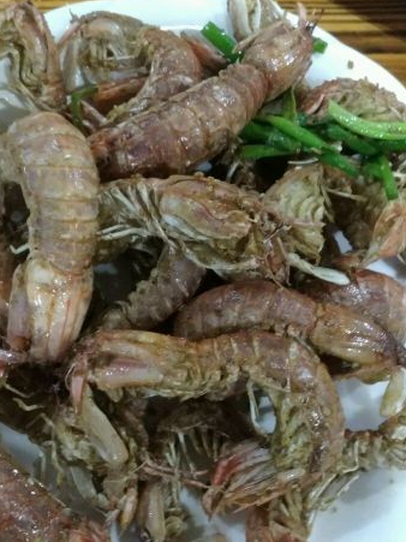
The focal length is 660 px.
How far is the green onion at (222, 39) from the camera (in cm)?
32.4
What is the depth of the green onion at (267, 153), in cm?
30.1
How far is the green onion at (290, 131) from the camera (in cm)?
29.8
